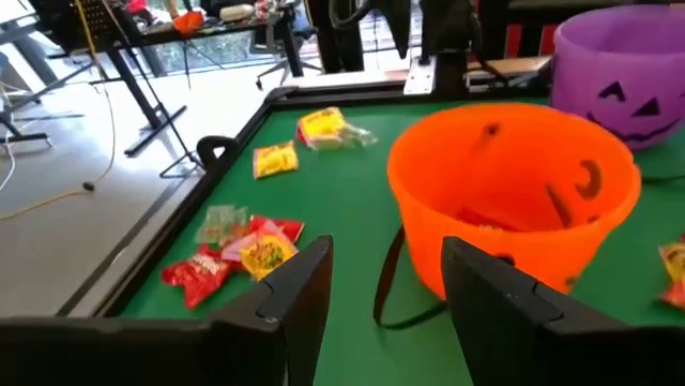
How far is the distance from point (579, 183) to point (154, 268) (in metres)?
0.479

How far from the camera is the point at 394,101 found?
2.147ft

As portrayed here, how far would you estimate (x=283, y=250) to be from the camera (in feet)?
1.303

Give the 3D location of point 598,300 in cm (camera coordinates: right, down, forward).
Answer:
(22.8, 9.4, 30.8)

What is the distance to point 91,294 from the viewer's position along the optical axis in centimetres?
161.3

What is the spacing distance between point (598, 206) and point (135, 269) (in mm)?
493

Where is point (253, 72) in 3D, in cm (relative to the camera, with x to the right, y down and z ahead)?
(-93.4, -124.8, 349.1)

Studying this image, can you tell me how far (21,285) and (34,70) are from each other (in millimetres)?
2959

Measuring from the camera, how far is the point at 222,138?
0.608 meters

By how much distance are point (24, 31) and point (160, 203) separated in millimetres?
2682

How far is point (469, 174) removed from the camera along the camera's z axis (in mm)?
374

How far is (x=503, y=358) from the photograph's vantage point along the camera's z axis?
0.231 ft

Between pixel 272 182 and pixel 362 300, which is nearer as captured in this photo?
pixel 362 300

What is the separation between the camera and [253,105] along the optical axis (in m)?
2.900

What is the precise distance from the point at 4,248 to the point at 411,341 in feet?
8.697

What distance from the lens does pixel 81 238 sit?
1.943 m

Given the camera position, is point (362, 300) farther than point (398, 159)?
Yes

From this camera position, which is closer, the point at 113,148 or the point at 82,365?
the point at 82,365

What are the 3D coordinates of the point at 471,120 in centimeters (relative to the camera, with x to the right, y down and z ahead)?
(12.5, -7.5, 34.4)

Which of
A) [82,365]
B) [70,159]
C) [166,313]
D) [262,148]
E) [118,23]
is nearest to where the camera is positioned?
[82,365]

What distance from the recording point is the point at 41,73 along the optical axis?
11.704 feet

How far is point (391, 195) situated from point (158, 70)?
13.364 ft

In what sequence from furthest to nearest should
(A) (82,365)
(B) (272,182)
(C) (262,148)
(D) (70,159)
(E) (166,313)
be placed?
(D) (70,159), (C) (262,148), (B) (272,182), (E) (166,313), (A) (82,365)
